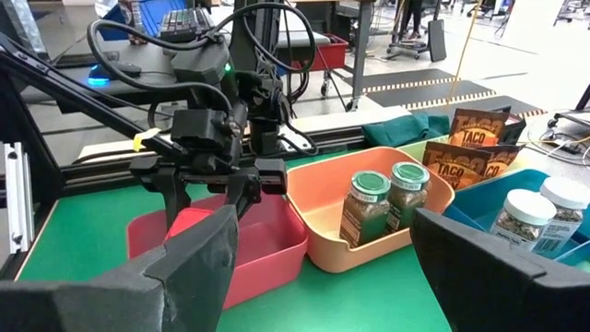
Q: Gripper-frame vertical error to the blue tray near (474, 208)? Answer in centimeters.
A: down by 15.2
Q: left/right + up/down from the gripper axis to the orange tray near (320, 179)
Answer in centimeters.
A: right by 2.1; down by 11.5
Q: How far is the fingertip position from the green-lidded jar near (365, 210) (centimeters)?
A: 24.5
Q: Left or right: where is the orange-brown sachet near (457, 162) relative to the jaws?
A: right
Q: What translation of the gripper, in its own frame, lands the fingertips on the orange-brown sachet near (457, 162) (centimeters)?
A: right by 20.5; down by 8.0; forward by 28.6
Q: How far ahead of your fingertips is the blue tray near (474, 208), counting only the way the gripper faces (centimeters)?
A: 28.9
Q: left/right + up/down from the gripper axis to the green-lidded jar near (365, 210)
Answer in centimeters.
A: right by 6.6; down by 11.0
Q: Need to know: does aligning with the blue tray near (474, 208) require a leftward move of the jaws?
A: no
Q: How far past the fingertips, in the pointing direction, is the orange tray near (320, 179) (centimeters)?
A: 31.2
